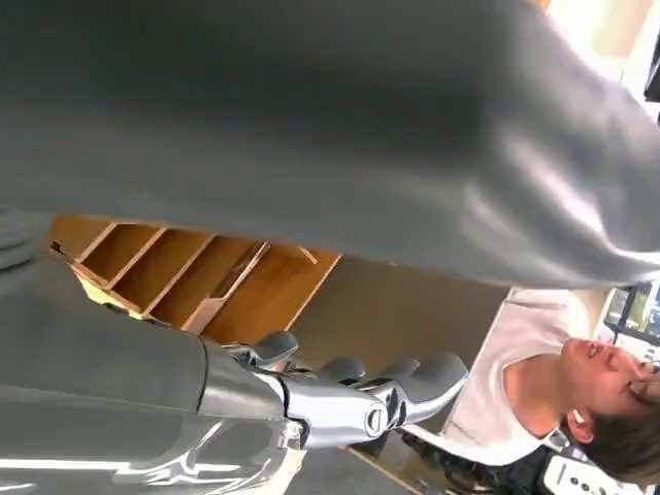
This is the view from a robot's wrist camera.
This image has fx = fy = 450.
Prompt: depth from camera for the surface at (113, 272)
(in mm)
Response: 269 millimetres.

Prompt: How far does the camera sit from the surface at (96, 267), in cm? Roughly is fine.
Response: 27 centimetres.

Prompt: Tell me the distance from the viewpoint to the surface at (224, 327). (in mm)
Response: 345 millimetres.

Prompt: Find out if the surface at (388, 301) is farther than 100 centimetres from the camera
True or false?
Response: False.

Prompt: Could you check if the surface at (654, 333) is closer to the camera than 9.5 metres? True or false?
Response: True.

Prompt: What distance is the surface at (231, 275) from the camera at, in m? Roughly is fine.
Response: 0.30 metres.

